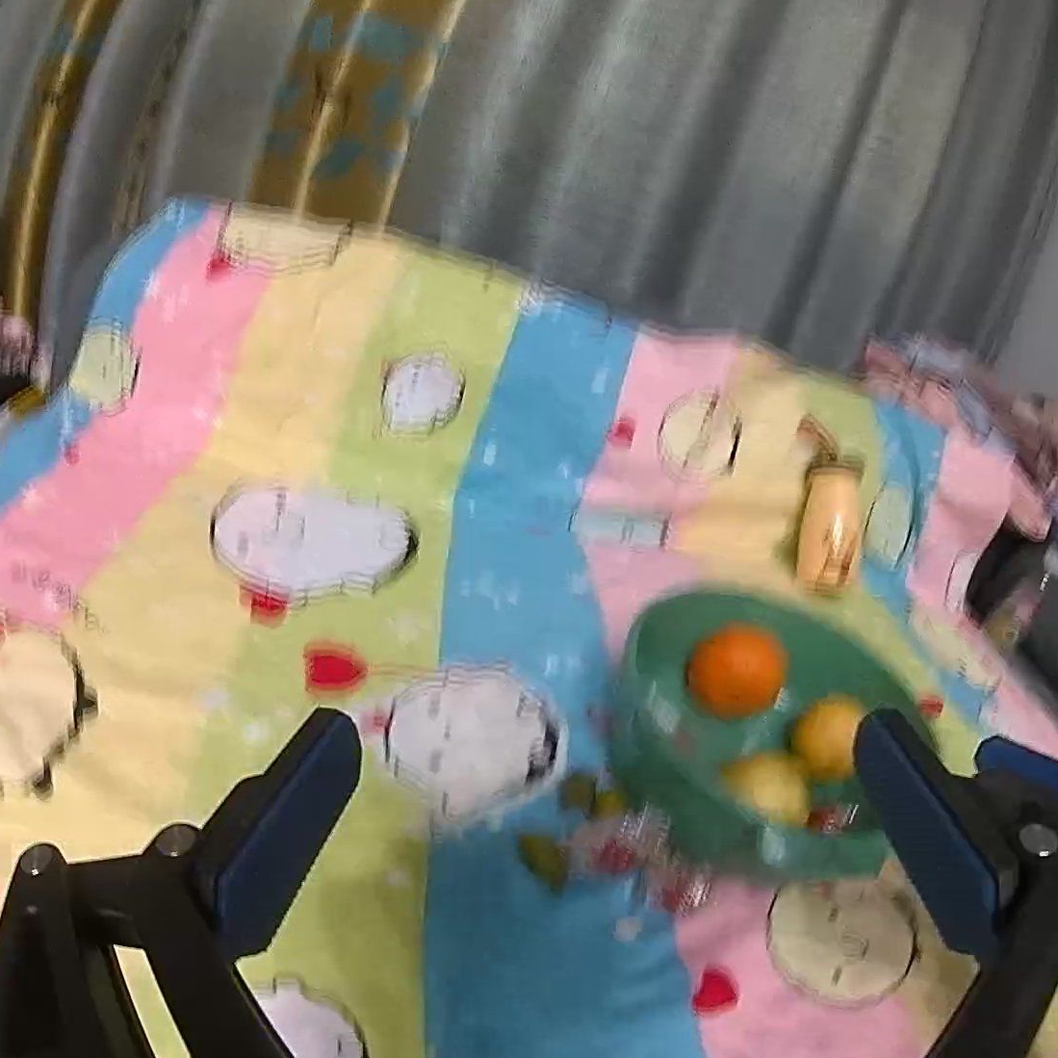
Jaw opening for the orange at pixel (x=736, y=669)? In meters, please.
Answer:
Around 0.065 m, I'd say.
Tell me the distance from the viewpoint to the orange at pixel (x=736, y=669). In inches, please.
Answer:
14.5 in, roughly.
